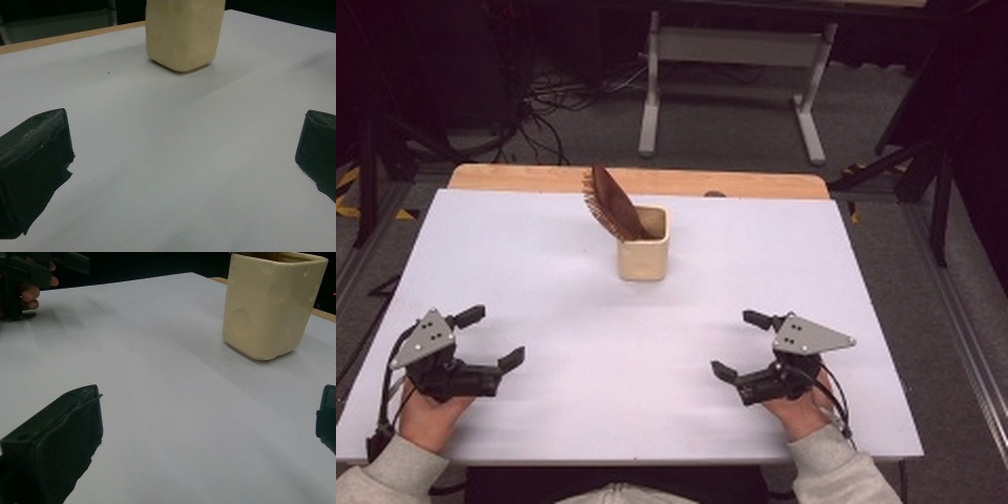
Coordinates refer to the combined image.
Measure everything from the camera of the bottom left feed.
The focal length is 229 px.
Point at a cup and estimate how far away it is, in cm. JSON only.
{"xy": [272, 301], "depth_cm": 22.6}
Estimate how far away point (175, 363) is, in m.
0.27
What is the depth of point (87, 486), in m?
0.15
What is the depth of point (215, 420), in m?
0.20
